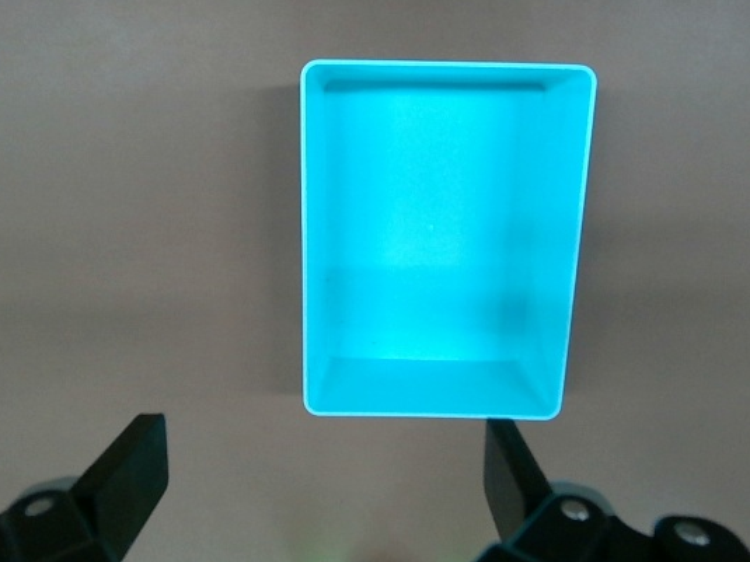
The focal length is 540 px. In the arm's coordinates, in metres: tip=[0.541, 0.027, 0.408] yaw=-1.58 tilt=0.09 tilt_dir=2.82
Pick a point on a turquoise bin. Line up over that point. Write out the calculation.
Turquoise bin: pixel (445, 167)
Going straight down, the gripper lands at: (362, 215)
Gap right in the picture ≈ 0.082 m
Gap up in the picture ≈ 0.047 m
Picture right, in the arm's axes = (cos(yaw), sin(yaw)) = (cos(-1.58), sin(-1.58)) = (-0.009, -1.000)
Picture up, in the arm's axes = (-sin(yaw), cos(yaw)) = (1.000, -0.009)
Move = gap right × picture right + gap up × picture up = 0.082 × (-0.009, -1.000) + 0.047 × (1.000, -0.009) = (0.046, -0.082) m
Target = tip + move = (0.541, 0.027) + (0.046, -0.082) = (0.587, -0.055) m
Length of the move = √(0.046² + (-0.082)²) = 0.094 m
Lined up to begin with (within 0.02 m)? 0.094 ≥ 0.02, so no
